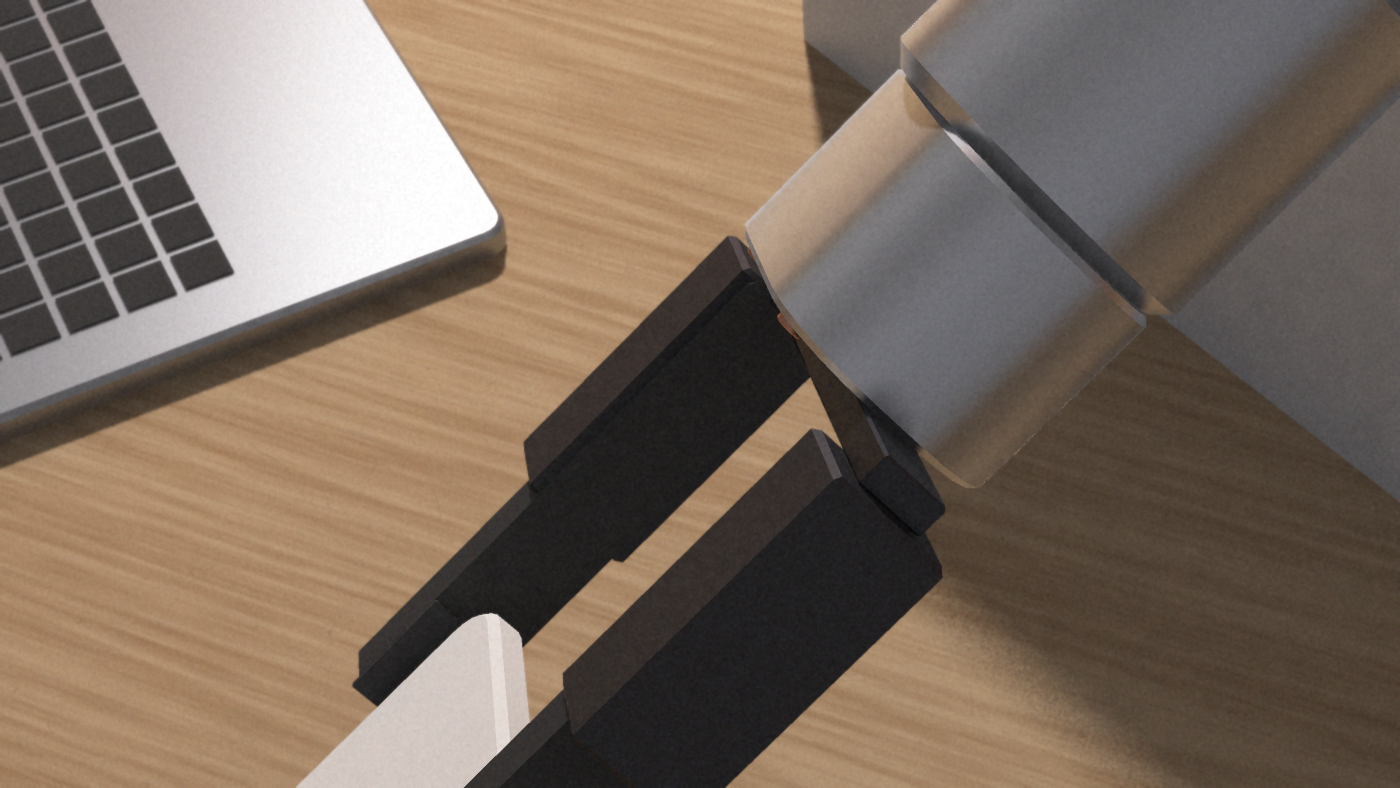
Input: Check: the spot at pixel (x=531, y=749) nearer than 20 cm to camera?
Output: nope
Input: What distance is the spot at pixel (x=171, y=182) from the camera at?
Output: about 94.2 cm
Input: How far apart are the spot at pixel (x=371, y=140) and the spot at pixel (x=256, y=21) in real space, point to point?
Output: about 7.6 cm
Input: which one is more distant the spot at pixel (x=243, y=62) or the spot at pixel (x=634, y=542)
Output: the spot at pixel (x=243, y=62)
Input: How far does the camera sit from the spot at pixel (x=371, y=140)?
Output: about 95.1 cm
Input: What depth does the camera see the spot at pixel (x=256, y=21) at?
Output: about 99.4 cm
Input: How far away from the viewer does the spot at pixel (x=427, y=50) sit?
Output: about 99.7 cm
